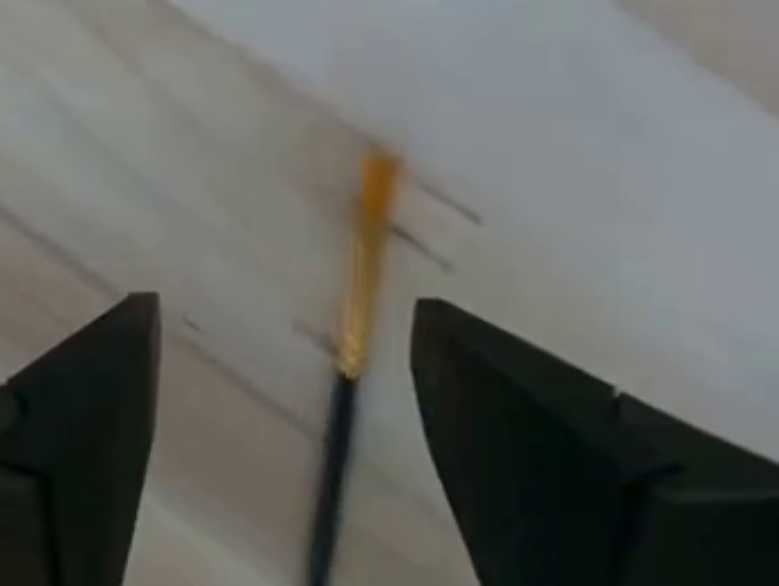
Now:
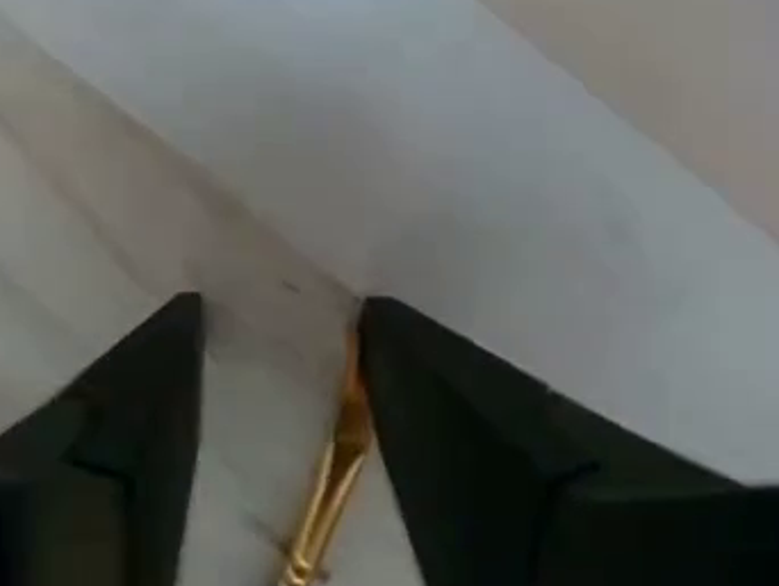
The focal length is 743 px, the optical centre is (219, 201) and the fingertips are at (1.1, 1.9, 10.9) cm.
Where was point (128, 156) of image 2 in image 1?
[198, 54]
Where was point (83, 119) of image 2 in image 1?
[158, 25]
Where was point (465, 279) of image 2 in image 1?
[482, 137]
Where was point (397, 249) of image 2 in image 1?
[423, 105]
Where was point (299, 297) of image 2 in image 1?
[339, 154]
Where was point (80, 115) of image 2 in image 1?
[155, 21]
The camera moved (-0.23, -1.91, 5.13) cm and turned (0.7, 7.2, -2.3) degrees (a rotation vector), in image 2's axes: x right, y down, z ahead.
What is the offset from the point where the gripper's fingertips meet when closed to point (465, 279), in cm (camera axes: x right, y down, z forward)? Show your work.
Match in image 1: (482, 137)
Lens distortion: small
With the camera's turn undone = (482, 137) rotated by (-0.7, -7.2, 2.3) degrees = (383, 157)
Shift in y = 157 - 279 = -122 px
Pixels from centre = 157 - 201 = -44 px
Depth = (focal length * move down - pixels from centre * move ahead) / shift = (743 * (-1.91) - (-44) * 5.13) / (-122) = (-1419.13 - (-225.72)) / (-122) = -1193.41 / (-122) = 9.8 cm
Right of the camera = (x - centre x) * depth / focal length = (465 - 219) * 9.8 / 743 = 3.2 cm
Down from the camera = (y - centre y) * depth / focal length = (279 - 201) * 9.8 / 743 = 1.0 cm
From the fingertips = (right, down, depth) - fingertips = (3.2, 1.0, 9.8) - (1.1, 1.9, 10.9) = (2.1, -0.9, -1.1) cm
Would closing now pinch that exact spot? maybe
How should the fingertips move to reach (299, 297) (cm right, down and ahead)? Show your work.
Match in image 1: (339, 154)
Lens distortion: small
With the camera's turn undone = (339, 154) rotated by (-0.7, -7.2, 2.3) degrees = (246, 167)
Shift in y = 167 - 297 = -130 px
Pixels from centre = 167 - 201 = -34 px
Depth = (focal length * move down - pixels from centre * move ahead) / shift = (743 * (-1.91) - (-34) * 5.13) / (-130) = (-1419.13 - (-174.42)) / (-130) = -1244.71 / (-130) = 9.6 cm
Right of the camera = (x - centre x) * depth / focal length = (299 - 219) * 9.6 / 743 = 1.0 cm
Down from the camera = (y - centre y) * depth / focal length = (297 - 201) * 9.6 / 743 = 1.2 cm
From the fingertips = (right, down, depth) - fingertips = (1.0, 1.2, 9.6) - (1.1, 1.9, 10.9) = (-0.1, -0.7, -1.3) cm
Would closing now pinch that exact spot? maybe
